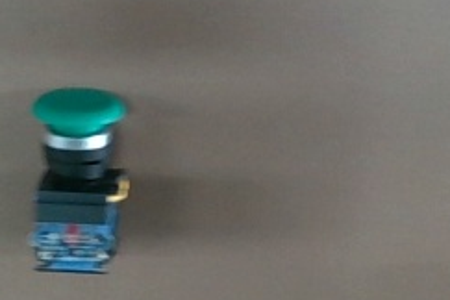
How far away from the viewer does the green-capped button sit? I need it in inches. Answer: The green-capped button lies at roughly 12 inches from the camera.
